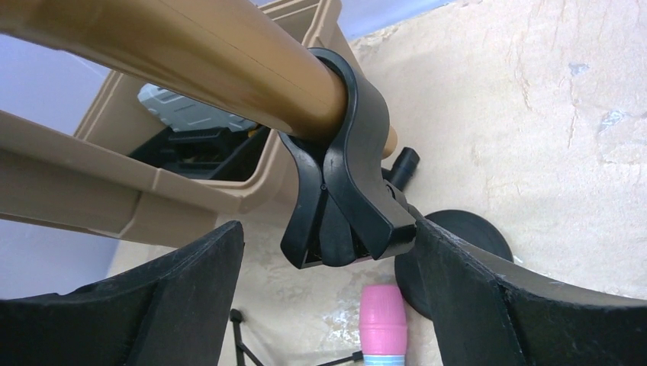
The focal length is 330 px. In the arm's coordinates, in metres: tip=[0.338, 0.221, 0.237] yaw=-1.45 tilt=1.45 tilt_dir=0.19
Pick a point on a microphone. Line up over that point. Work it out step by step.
Microphone: pixel (383, 318)
Going straight down, the gripper lands at: (325, 246)
Error right in the image ≈ -0.044 m, ignoring height (the point only appears right of the landing spot because of the viewpoint)
Error up in the image ≈ 0.011 m, ignoring height (the point only appears below the landing spot because of the viewpoint)
Image right, in the arm's axes = (cos(yaw), sin(yaw)) = (cos(-1.45), sin(-1.45)) = (0.121, -0.993)
Image up, in the arm's axes = (-sin(yaw), cos(yaw)) = (0.993, 0.121)
Move = error right × image right + error up × image up = -0.044 × (0.121, -0.993) + 0.011 × (0.993, 0.121) = (0.006, 0.045) m
Goal = tip + move = (0.338, 0.221) + (0.006, 0.045) = (0.344, 0.266) m
Length of the move = √(0.006² + 0.045²) = 0.045 m
Lined up to begin with (within 0.02 m)? 0.045 ≥ 0.02, so no
